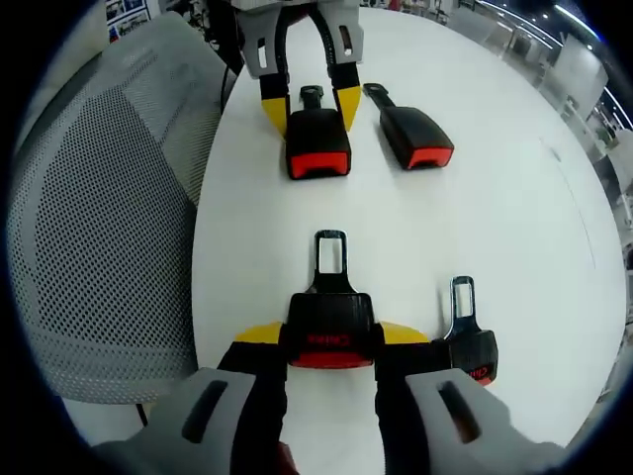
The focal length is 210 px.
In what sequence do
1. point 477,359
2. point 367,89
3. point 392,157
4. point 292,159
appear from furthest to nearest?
1. point 367,89
2. point 392,157
3. point 292,159
4. point 477,359

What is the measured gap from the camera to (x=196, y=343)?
0.391 ft

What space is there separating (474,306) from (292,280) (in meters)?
0.136

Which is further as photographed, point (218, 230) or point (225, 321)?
point (218, 230)

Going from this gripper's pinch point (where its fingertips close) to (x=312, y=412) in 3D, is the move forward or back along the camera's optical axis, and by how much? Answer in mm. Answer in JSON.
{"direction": "back", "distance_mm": 23}

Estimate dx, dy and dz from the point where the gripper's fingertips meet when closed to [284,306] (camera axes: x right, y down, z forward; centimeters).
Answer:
(-2.9, -1.5, 0.7)

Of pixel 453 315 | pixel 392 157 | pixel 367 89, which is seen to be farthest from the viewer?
pixel 367 89

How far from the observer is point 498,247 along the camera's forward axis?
0.477 ft

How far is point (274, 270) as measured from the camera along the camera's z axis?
5.59 inches

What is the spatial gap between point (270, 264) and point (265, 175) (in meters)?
0.080

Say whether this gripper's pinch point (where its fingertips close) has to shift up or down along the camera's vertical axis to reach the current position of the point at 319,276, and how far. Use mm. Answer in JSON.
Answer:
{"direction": "up", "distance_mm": 35}

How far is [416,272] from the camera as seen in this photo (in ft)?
0.460

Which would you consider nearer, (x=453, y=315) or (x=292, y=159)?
(x=453, y=315)

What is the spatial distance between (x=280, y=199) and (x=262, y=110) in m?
0.139

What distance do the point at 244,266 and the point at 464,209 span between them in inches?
7.65

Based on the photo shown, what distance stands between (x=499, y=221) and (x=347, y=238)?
0.541ft

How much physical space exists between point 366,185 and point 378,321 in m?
0.107

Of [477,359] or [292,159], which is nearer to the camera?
[477,359]

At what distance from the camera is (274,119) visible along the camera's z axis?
159 mm

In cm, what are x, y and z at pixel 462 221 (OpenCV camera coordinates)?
(12.5, -1.3, 15.6)

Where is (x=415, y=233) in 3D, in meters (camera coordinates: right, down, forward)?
(0.073, -0.002, 0.152)

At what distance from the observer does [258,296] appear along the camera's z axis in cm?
13.5

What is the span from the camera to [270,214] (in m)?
0.159

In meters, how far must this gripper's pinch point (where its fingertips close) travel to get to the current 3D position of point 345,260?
0.049

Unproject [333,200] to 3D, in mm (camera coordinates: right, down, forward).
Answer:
(9, -28, 163)

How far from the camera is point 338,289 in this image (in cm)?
13.1

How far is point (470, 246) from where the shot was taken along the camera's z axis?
0.482 ft
